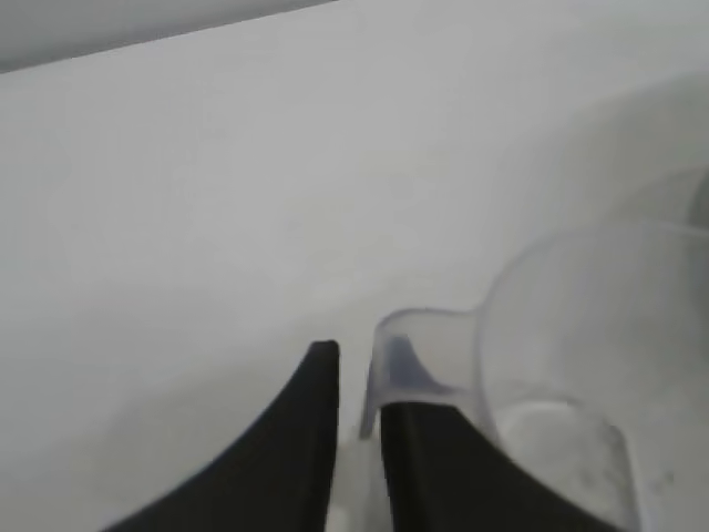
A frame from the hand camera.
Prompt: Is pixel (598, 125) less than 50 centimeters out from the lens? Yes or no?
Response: Yes

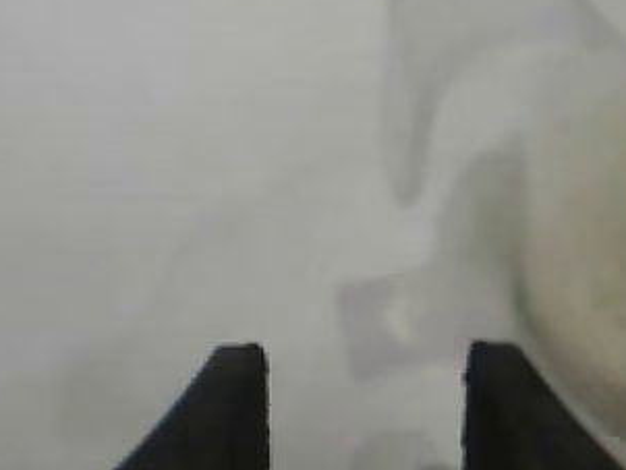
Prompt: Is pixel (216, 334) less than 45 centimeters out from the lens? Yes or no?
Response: Yes

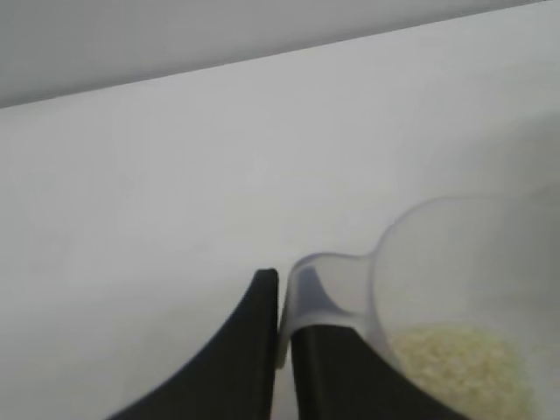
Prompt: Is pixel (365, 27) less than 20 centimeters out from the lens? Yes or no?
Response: No

